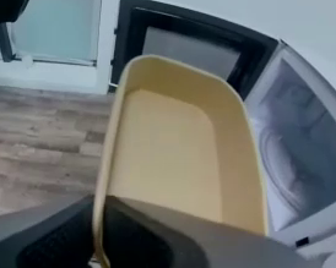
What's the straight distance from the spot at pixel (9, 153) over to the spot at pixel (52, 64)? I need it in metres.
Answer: 0.959 metres.
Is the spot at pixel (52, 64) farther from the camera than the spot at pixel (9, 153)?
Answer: Yep.
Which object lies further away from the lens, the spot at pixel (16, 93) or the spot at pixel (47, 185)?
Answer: The spot at pixel (16, 93).
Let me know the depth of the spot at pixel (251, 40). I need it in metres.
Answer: 0.365 metres.
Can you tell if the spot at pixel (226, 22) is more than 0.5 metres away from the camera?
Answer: Nope.
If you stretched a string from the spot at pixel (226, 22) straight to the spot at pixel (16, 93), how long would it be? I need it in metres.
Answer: 1.567 metres.
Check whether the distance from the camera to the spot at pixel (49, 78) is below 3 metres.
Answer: Yep.
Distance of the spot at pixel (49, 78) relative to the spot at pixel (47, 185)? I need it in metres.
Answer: 0.943 metres.
